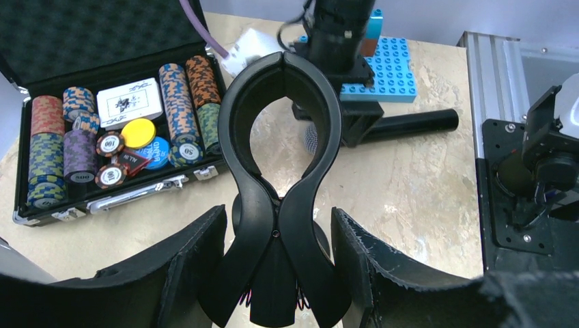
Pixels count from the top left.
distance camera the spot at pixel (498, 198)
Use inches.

15.8in.

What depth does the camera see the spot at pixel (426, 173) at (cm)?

42.9cm.

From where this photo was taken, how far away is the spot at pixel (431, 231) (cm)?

39.2cm.

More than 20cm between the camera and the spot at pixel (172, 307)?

No.

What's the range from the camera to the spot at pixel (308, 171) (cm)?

11.0cm.

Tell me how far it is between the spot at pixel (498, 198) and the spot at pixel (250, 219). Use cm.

42.1cm.

